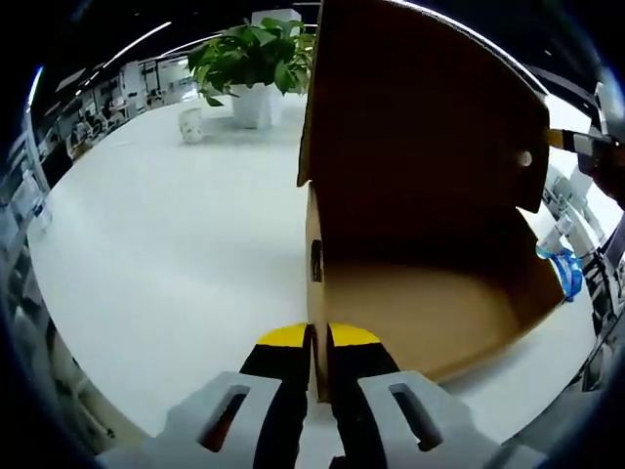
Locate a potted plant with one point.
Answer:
(252, 59)

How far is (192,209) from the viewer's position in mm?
256

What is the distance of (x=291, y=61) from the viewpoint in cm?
38.3

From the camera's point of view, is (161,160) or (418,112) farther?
(161,160)

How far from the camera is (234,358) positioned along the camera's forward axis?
142 millimetres

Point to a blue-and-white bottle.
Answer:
(564,269)

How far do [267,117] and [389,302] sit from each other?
19.54 inches

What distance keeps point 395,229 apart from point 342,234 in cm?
5.9

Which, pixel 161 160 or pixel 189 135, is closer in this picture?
pixel 161 160

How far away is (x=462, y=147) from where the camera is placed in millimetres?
146

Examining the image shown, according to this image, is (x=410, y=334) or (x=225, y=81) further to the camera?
(x=225, y=81)

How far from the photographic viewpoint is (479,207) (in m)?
0.190

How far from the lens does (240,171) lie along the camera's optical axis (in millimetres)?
326

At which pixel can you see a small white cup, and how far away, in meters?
(190, 125), 0.379 meters

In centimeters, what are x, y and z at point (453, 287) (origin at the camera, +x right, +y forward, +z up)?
(14.6, 18.6, -6.0)

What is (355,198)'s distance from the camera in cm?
18.3

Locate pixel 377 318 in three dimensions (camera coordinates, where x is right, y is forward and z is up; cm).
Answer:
(5.0, 16.6, -7.5)

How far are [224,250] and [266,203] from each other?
0.091m

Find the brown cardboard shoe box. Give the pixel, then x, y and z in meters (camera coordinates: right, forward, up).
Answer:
[430,313], at (0.105, 0.166, -0.077)

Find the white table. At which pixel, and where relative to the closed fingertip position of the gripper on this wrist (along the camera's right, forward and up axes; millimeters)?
(166, 244), offset (-193, 86, 35)

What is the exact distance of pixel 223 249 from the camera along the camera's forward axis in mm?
217
